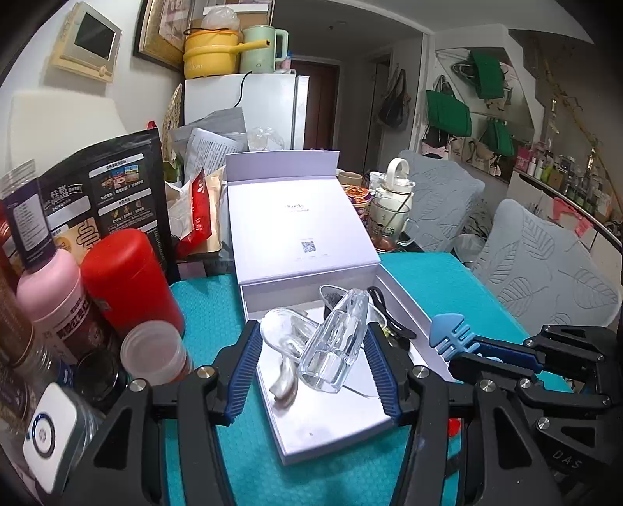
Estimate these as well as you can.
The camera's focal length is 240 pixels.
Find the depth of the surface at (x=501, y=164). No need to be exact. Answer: Estimated at 69 in.
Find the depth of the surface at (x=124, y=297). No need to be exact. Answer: Estimated at 8 in.
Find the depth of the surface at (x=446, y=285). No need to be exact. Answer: Estimated at 17 in.
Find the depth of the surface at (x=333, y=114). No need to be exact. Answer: Estimated at 129 in.
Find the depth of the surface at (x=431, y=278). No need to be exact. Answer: Estimated at 17 in.
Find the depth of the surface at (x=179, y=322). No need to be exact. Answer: Estimated at 11 in.
